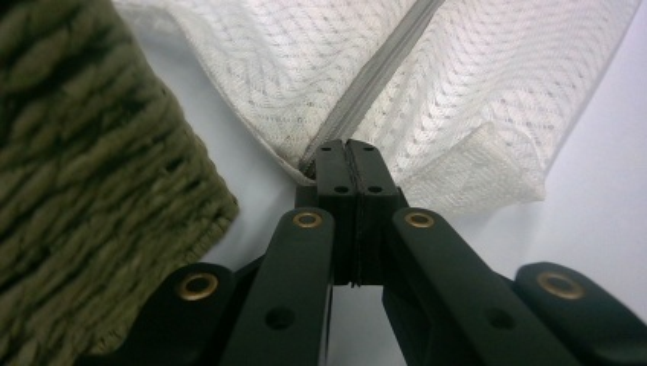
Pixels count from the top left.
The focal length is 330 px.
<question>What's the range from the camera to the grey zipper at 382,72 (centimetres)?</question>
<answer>12.9 cm, roughly.</answer>
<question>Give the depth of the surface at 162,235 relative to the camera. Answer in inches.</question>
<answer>The camera is 3.2 in from the surface at 162,235.</answer>
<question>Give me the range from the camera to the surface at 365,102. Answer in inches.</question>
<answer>Somewhere near 4.8 in.</answer>
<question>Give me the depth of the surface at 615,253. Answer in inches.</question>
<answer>The camera is 4.4 in from the surface at 615,253.</answer>
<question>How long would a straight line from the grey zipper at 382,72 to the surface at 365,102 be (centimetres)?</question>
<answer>That's roughly 1.7 cm.</answer>
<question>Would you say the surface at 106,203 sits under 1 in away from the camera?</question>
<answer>no</answer>
